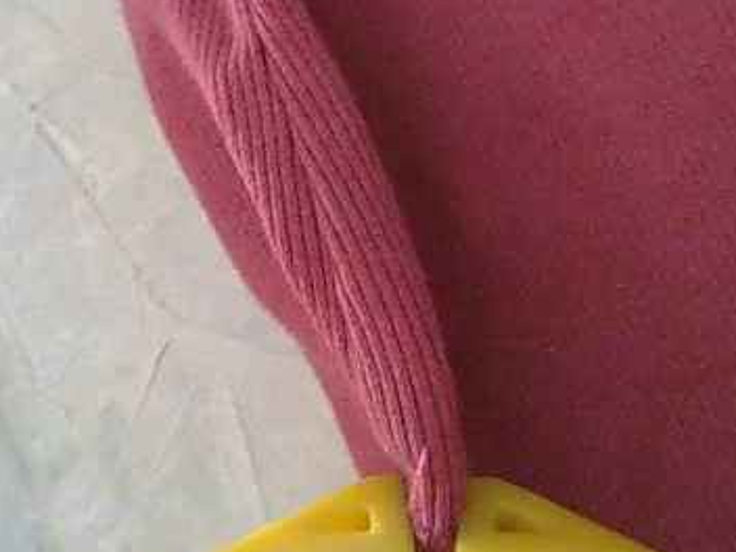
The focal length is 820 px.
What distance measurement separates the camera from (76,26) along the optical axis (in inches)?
6.32

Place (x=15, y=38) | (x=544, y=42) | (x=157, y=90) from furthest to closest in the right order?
(x=15, y=38)
(x=157, y=90)
(x=544, y=42)

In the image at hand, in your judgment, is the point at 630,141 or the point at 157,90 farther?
the point at 157,90

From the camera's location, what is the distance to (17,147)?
6.84 inches

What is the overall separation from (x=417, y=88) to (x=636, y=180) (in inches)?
1.38

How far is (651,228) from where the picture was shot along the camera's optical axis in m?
0.11

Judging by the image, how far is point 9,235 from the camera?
0.585 feet

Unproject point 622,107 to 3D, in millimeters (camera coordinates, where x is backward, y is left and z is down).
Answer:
(-107, -34, -23)

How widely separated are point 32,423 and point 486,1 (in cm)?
13.0

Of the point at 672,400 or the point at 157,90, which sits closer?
the point at 672,400

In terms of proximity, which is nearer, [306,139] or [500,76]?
[306,139]

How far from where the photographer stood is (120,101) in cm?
15.6

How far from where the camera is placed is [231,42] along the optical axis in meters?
0.10

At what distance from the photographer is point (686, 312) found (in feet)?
0.34

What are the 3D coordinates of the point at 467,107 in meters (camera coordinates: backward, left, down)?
(-0.117, -0.015, -0.025)

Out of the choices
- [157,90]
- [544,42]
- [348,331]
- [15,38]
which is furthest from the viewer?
[15,38]

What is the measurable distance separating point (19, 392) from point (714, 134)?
14.9 cm

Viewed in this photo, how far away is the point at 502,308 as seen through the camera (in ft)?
0.39

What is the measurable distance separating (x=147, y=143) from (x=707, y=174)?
0.10 meters

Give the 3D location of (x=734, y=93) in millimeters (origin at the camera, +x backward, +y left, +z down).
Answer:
(-98, -46, -23)

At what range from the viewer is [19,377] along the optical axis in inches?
7.11
